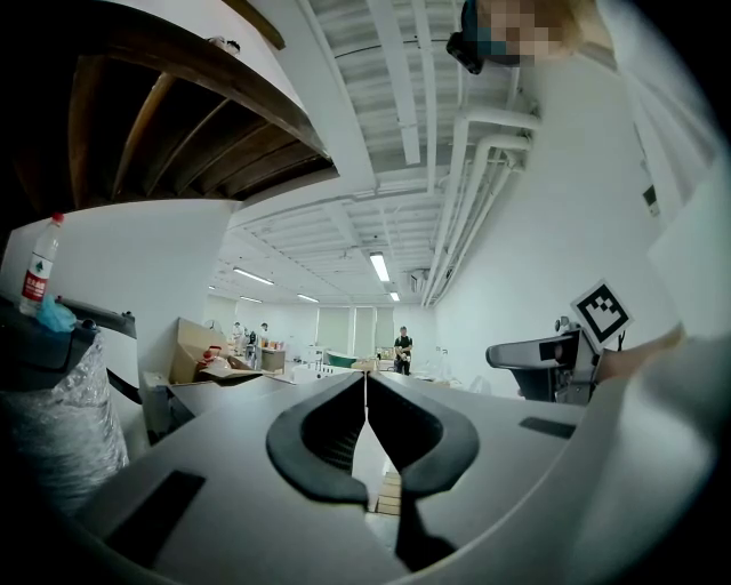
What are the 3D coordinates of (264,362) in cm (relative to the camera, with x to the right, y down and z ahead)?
(-287.6, 214.6, 448.3)

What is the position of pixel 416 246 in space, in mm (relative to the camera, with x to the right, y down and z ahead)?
(880, -715, 2678)

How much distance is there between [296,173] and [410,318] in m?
4.412

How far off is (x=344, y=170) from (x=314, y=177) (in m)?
0.313

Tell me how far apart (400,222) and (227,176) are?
190.1cm

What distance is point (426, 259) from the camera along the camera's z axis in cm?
312.1

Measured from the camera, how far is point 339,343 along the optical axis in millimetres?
5176

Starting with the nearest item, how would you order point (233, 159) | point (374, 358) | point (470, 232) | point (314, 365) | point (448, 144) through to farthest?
point (233, 159), point (448, 144), point (470, 232), point (314, 365), point (374, 358)

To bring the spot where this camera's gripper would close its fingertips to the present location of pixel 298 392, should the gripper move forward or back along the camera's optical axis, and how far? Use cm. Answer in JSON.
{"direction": "back", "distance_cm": 3.4}

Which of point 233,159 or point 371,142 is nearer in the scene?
point 233,159

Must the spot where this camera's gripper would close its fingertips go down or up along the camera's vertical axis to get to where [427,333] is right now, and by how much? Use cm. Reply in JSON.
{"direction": "down", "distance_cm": 115.0}

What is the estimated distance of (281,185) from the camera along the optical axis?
1428 mm

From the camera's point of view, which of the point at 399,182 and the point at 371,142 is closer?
the point at 371,142

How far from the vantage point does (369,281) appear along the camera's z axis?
4.464 meters

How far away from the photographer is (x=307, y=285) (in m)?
4.673

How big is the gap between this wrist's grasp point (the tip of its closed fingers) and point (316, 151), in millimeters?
1304

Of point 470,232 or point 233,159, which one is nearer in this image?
point 233,159

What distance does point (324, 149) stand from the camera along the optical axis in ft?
3.174

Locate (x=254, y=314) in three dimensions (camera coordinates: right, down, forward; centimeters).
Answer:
(-338.1, 77.3, 488.3)

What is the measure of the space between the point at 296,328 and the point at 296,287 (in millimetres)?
1395

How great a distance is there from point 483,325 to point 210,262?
3.106 m

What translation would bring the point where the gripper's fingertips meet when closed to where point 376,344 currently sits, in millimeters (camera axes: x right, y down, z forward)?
(429, 1597, 4978)

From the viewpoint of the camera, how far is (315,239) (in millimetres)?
2629

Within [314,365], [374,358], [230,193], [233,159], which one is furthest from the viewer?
[374,358]

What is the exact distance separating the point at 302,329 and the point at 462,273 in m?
4.652

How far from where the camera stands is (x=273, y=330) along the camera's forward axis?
5.140 meters

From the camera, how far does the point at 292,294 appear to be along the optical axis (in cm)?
487.7
